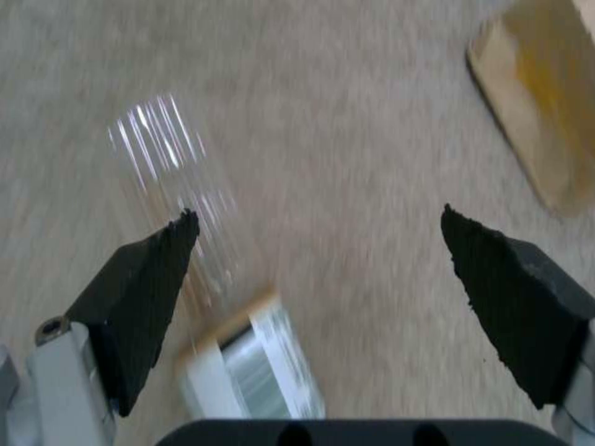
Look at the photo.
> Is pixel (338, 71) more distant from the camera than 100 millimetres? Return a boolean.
True
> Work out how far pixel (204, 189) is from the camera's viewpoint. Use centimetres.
Approximately 17.1 centimetres.
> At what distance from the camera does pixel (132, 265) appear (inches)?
Approximately 3.3 inches.
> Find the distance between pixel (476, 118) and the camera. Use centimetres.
Approximately 26.1 centimetres.
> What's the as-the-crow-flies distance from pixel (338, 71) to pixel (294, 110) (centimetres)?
Approximately 4.6 centimetres.
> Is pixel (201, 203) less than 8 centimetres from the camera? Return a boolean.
False
